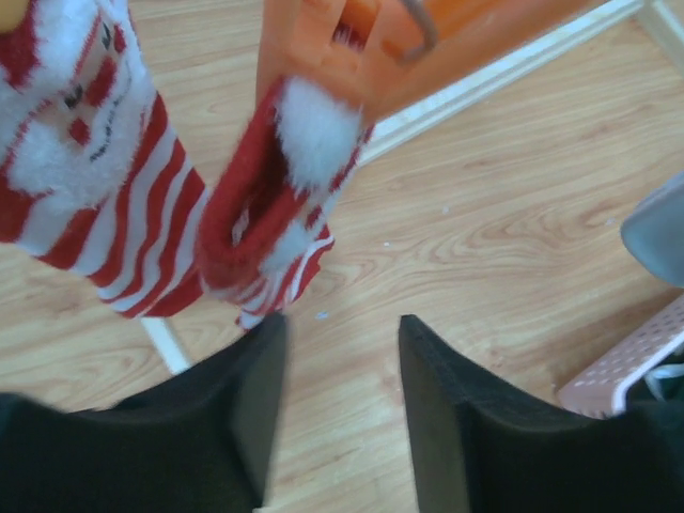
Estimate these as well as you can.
<question>Is point x=573, y=35 more than 1000 mm from where the picture was taken?</question>
<answer>no</answer>
<question>Say whether point x=653, y=62 sits closer to the lens than point x=621, y=275 does.</question>
<answer>no</answer>
<question>Which of point x=373, y=139 and point x=591, y=92 is the camera farther from?</question>
<answer>Point x=591, y=92 is the farther one.</answer>
<question>Now determine: point x=525, y=378 or point x=635, y=199, which is farther from the camera?</question>
<answer>Farther: point x=635, y=199</answer>
<question>Calculate the distance from point x=525, y=378 to point x=621, y=275. (in mm)</question>
<answer>I get 142 mm.</answer>
